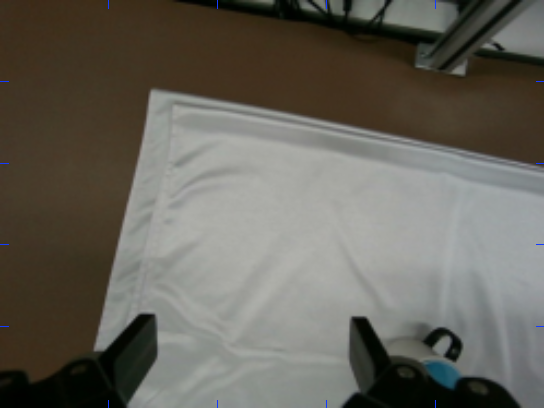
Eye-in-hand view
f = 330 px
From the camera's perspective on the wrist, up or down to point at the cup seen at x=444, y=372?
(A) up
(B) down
B
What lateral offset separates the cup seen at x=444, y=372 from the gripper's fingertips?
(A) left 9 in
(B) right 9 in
B
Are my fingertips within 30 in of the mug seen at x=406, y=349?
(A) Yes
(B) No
A
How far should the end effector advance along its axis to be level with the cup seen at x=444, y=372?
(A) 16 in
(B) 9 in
B
